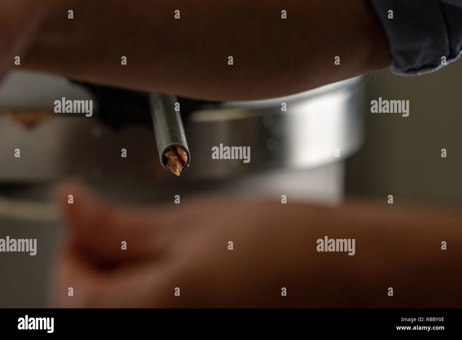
Prompt: Report the depth value at the sausage stuffer nozzle at (167, 126). Give it in m. Roughly is fine.
Response: 0.41

Prompt: With the gripper opened to 0.04 m, will the sausage stuffer nozzle at (167, 126) fit between the fingers? Return a boolean.
Response: true

